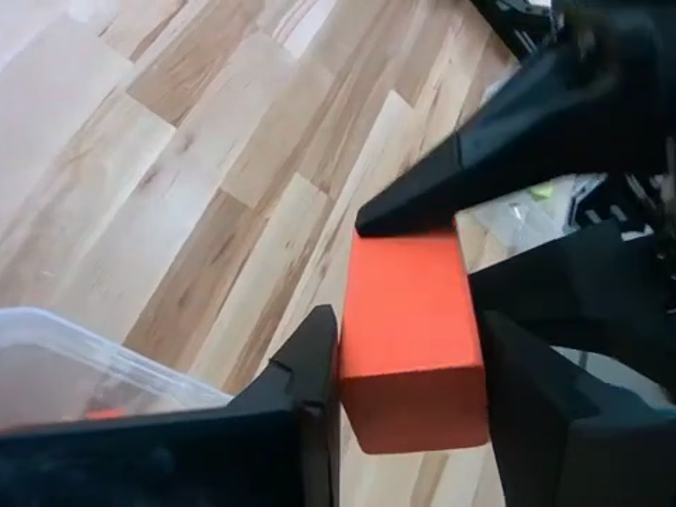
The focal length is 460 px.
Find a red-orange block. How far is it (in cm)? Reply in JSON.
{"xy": [406, 338], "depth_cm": 9.3}
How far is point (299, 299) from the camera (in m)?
0.361
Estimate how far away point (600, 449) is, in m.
0.056
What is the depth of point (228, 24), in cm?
35.5
